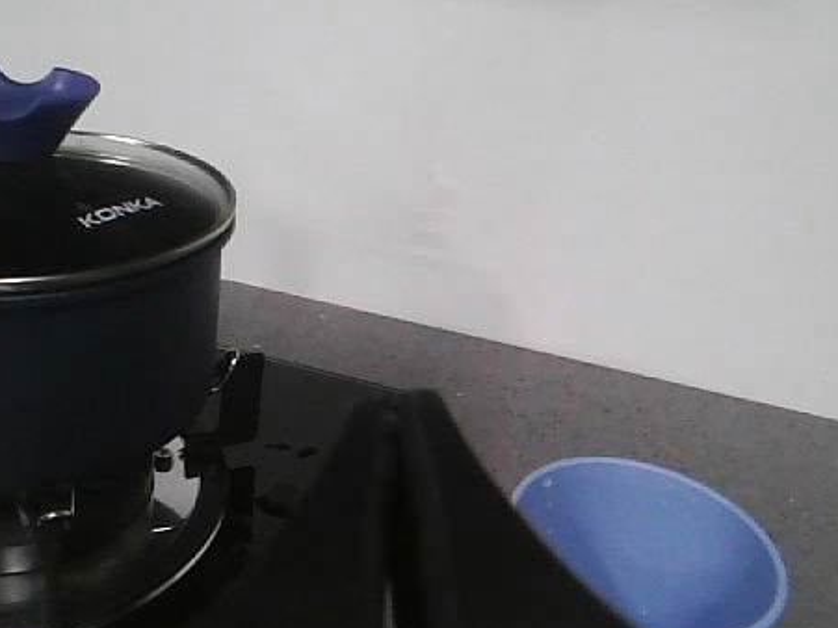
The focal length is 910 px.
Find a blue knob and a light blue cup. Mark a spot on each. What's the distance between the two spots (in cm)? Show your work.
Blue knob: at (13, 104), depth ≈ 34.3 cm
Light blue cup: at (658, 558), depth ≈ 31.6 cm
Offset across the image ≈ 28.1 cm
Depth offset = 34.3 − 31.6 = 2.7 cm
Distance = √(offset across the image² + depth offset²) = √(28.1² + 2.7²) = 28.2 cm
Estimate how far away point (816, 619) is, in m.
0.409
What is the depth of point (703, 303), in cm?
57.1
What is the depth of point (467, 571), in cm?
7.2
